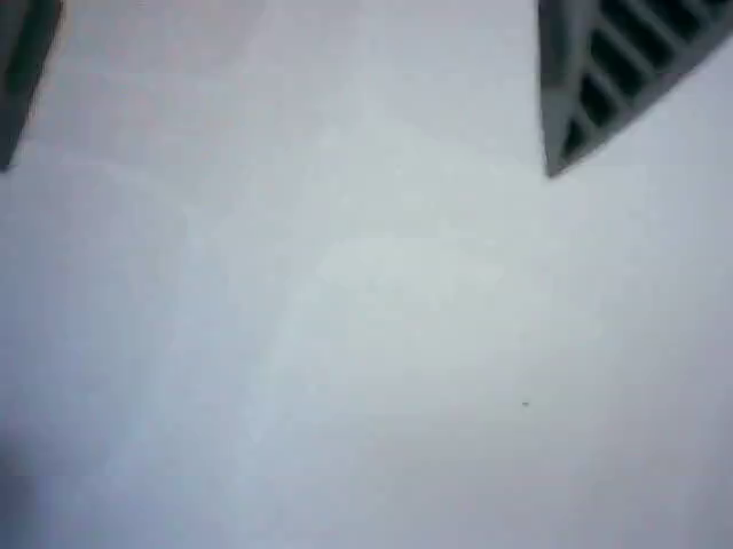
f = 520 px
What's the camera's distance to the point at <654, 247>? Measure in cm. 19.2 cm
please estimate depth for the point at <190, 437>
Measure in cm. 20.2 cm
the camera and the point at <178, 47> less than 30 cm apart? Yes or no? yes
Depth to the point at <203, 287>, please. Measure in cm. 19.3 cm
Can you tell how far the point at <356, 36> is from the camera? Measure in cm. 18.1 cm
